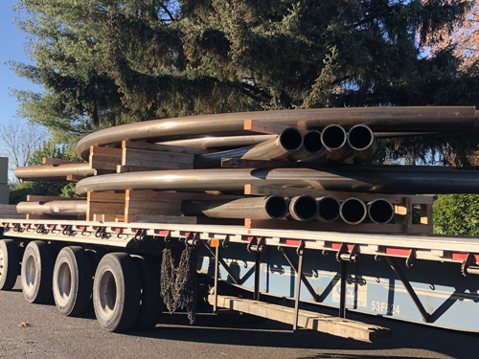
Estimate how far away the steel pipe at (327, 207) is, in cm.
632.4
